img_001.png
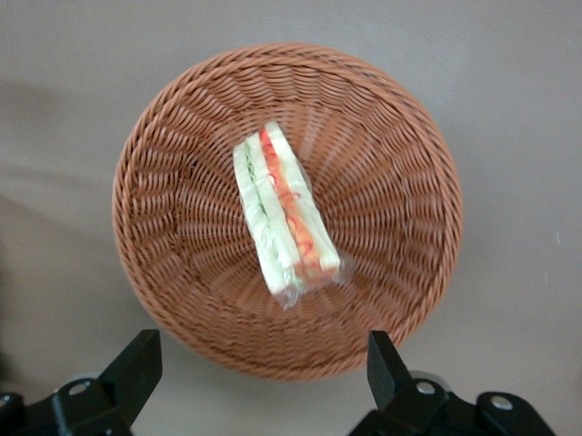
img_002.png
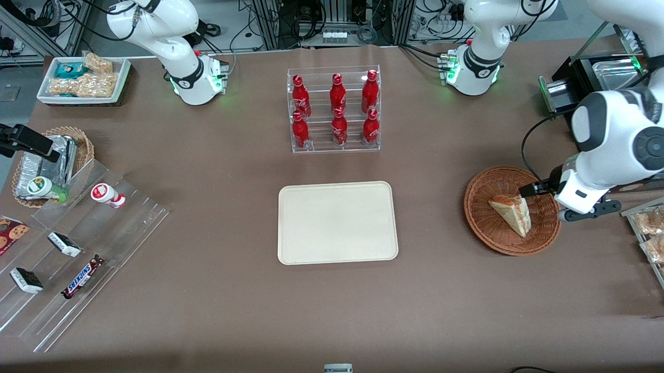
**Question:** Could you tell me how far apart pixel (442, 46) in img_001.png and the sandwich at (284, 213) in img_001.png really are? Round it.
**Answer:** 20 centimeters

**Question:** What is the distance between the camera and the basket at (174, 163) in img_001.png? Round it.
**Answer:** 32 centimeters

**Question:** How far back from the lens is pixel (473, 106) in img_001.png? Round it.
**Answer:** 31 centimeters

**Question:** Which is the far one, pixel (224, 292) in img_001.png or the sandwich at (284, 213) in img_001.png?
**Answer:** Pixel (224, 292) in img_001.png

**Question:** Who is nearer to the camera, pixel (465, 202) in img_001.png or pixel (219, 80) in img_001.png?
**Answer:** Pixel (219, 80) in img_001.png

